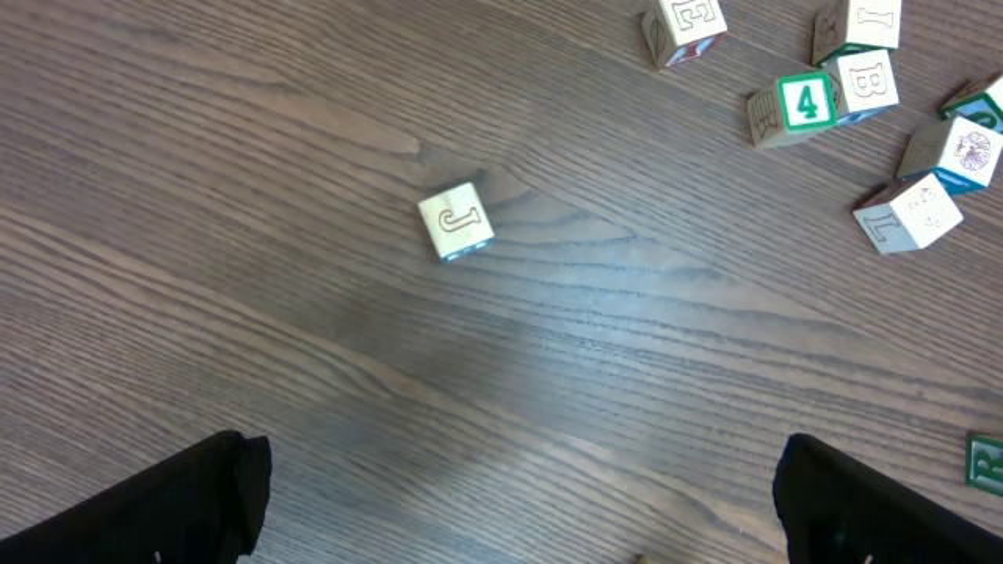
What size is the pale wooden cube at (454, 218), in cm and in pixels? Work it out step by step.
Actual size ≈ 3.2 cm
Endpoints: (444, 193), (469, 251)
Apparent size = √((469 − 444)² + (251 − 193)²) = 63 px
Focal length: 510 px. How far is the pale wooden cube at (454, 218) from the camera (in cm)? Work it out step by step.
Depth = focal length × actual size / apparent size = 510 × 3.2 / 63 = 25.9 cm
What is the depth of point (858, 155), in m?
0.302
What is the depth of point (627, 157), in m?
0.293
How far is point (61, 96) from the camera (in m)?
0.276
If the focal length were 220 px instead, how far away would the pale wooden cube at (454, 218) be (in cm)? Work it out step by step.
Depth = focal length × actual size / apparent size = 220 × 3.2 / 63 = 11.2 cm
